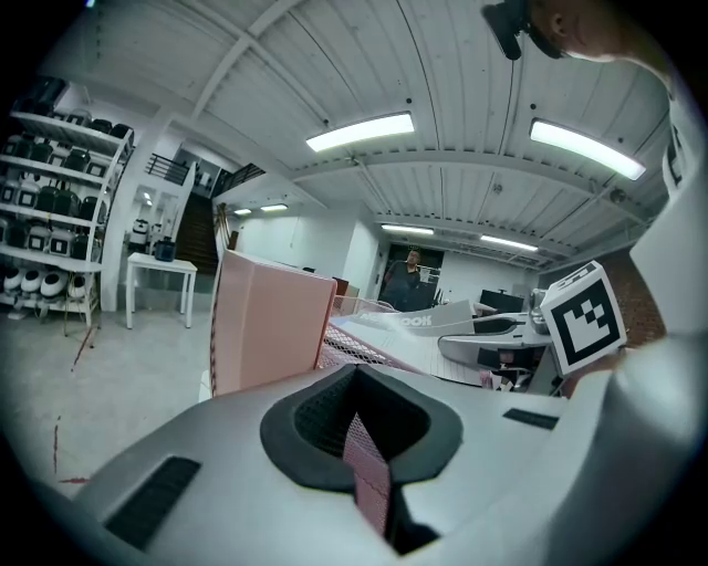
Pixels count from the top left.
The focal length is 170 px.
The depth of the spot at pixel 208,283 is 345 centimetres.
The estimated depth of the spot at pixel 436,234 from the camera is 403 centimetres.
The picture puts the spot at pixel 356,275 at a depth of 404 centimetres.
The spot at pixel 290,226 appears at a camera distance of 421 centimetres.
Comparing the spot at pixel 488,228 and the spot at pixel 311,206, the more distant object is the spot at pixel 311,206.
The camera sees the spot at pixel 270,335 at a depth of 9 centimetres.
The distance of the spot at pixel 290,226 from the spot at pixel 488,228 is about 477 centimetres.
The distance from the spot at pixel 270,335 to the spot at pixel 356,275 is 396 centimetres.
